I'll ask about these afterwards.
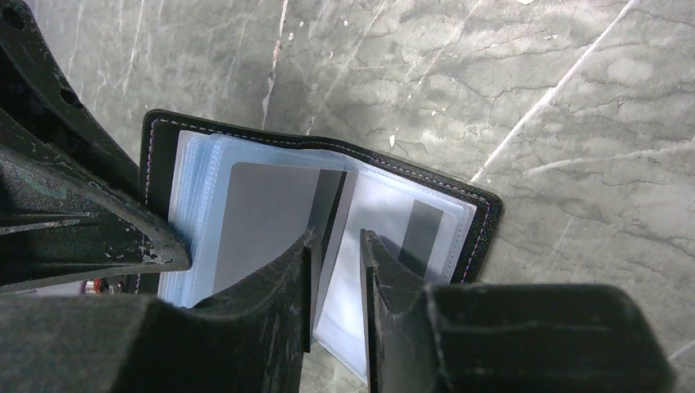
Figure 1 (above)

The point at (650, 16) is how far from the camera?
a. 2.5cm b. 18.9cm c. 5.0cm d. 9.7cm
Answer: d
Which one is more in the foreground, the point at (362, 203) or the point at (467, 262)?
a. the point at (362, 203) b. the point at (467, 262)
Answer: b
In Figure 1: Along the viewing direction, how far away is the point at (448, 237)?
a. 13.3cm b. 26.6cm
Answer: a
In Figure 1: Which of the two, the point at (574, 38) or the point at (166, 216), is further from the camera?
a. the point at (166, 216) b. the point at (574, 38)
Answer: a
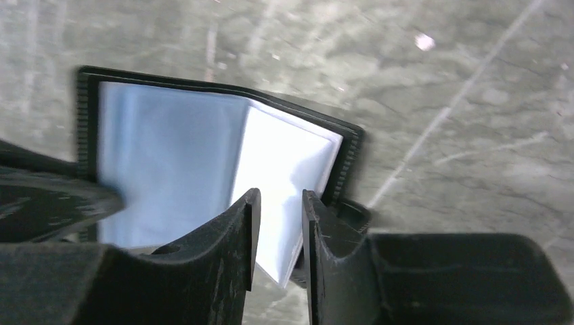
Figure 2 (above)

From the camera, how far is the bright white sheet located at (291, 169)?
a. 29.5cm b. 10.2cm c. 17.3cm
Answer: c
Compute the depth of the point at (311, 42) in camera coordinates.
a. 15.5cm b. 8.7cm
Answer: a
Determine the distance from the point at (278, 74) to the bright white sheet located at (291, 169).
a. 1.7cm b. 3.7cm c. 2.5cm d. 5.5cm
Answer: d
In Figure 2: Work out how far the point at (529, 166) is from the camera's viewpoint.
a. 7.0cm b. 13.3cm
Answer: b
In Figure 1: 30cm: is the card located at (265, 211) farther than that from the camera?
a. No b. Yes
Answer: a
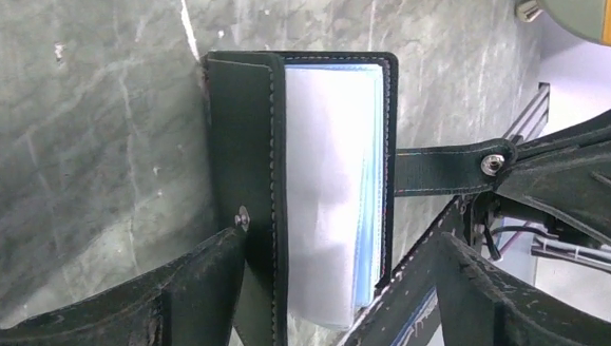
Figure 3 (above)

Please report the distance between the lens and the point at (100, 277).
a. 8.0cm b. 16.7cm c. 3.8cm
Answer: b
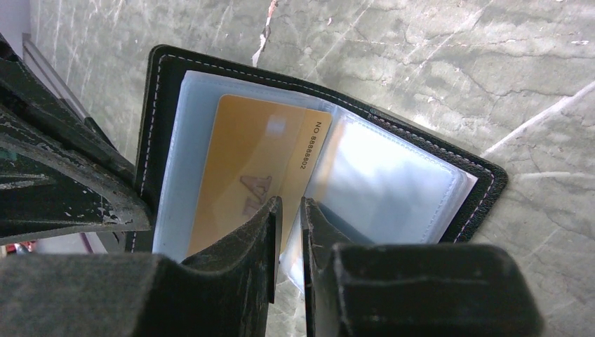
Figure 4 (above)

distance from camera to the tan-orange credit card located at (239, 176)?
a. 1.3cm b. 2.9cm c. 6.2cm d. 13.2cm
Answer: d
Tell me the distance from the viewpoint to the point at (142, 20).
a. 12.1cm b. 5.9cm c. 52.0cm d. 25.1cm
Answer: d
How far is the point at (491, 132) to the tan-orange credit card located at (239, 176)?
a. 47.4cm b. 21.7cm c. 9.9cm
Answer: c
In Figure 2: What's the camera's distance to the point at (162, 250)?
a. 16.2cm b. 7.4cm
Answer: b
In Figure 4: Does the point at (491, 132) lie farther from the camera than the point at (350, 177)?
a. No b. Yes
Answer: a
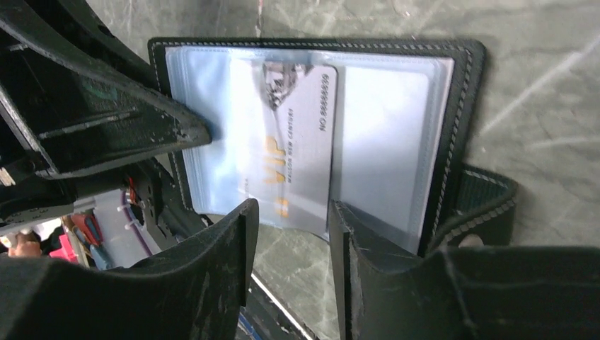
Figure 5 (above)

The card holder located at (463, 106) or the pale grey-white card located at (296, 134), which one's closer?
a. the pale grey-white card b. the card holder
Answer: b
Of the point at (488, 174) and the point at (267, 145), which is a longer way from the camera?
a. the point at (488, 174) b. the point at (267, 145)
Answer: b
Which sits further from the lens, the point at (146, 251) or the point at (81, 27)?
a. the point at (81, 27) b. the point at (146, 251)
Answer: b
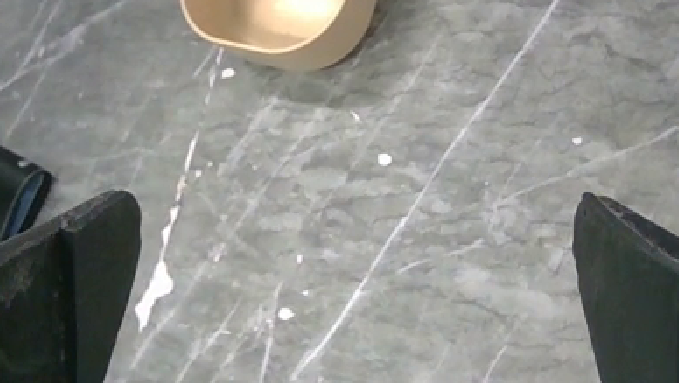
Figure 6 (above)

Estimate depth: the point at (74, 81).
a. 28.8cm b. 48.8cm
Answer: b
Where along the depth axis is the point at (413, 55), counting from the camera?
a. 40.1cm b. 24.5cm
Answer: a
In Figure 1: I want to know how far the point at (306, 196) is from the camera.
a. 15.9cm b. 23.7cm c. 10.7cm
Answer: a
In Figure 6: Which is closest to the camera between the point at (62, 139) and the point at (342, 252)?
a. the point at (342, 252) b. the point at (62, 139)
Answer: a
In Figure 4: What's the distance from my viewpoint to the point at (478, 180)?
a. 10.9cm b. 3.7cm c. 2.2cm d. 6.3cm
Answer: a
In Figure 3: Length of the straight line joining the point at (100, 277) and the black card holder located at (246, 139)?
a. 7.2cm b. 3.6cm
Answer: a
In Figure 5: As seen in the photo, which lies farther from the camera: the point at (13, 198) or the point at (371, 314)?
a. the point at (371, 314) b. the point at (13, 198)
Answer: b
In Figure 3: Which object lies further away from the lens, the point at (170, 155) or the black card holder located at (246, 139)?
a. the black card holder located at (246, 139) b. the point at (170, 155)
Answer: b
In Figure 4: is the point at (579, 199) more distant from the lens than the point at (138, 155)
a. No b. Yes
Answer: a
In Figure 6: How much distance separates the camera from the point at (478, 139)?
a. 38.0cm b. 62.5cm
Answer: a
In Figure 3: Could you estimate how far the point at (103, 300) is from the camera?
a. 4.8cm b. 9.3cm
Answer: b
